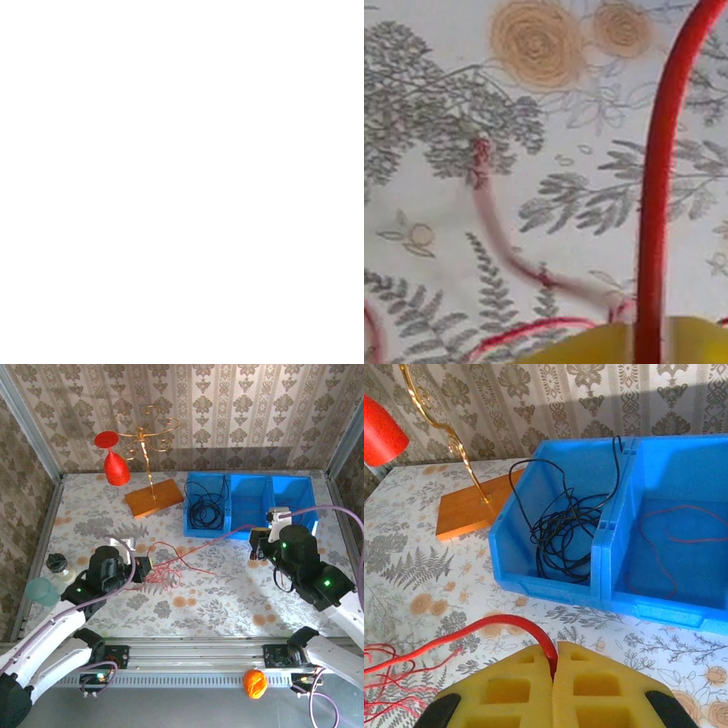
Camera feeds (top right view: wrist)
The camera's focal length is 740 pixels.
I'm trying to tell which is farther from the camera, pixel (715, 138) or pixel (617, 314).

Pixel (715, 138)

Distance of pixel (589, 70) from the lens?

Around 0.298 m

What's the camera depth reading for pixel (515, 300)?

Around 0.258 m

